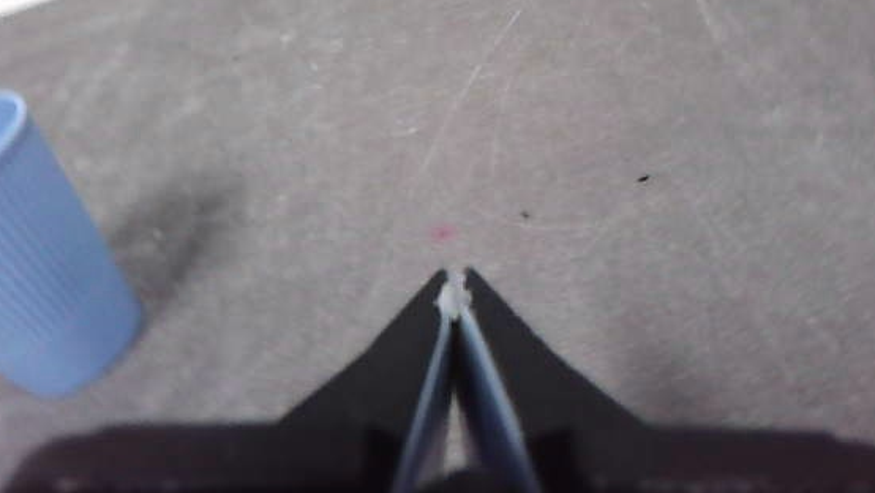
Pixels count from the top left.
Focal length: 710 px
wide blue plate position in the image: Not in view.
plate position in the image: Plate not found.
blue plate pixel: Blue plate not found.
can see the cup: Yes.
